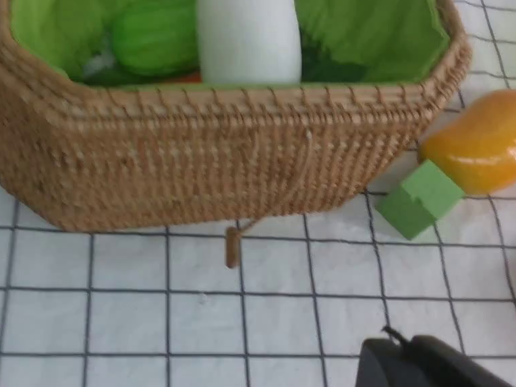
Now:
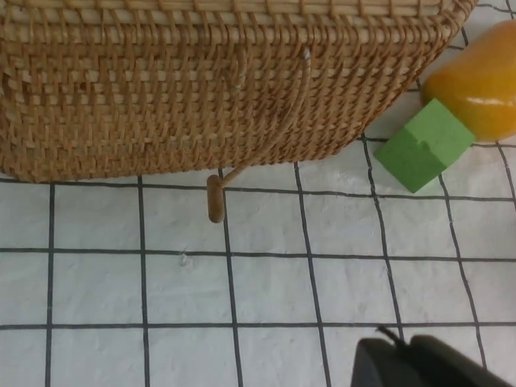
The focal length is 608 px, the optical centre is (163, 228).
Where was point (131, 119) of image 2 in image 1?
[162, 183]
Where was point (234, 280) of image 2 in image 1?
[247, 316]
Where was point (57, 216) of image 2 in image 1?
[96, 261]
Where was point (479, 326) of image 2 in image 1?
hidden
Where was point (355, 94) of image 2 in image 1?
[352, 161]
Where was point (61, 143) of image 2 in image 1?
[102, 203]
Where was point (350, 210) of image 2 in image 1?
[352, 256]
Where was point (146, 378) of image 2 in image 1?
out of view
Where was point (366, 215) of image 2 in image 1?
[366, 260]
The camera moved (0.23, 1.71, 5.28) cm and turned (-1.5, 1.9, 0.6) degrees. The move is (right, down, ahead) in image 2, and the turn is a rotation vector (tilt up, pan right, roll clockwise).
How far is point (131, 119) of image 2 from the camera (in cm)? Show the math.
In image 1: (162, 183)
Lens distortion: small
With the camera's turn undone = (162, 183) rotated by (1.5, -1.9, -0.6) degrees = (141, 167)
Disparity in y = 167 - 119 = 48 px
Pixels from centre = 167 - 228 = -61 px
Depth = (focal length * move down - pixels from centre * move ahead) / disparity = (608 * 1.71 - (-61) * 5.28) / 48 = (1039.68 - (-322.08)) / 48 = 1361.76 / 48 = 28.4 cm
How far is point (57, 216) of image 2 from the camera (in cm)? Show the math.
In image 1: (96, 261)
Lens distortion: small
With the camera's turn undone = (96, 261) rotated by (1.5, -1.9, -0.6) degrees = (76, 246)
Disparity in y = 246 - 216 = 30 px
Pixels from centre = 246 - 228 = 18 px
Depth = (focal length * move down - pixels from centre * move ahead) / disparity = (608 * 1.71 - 18 * 5.28) / 30 = (1039.68 - 95.04) / 30 = 944.64 / 30 = 31.5 cm
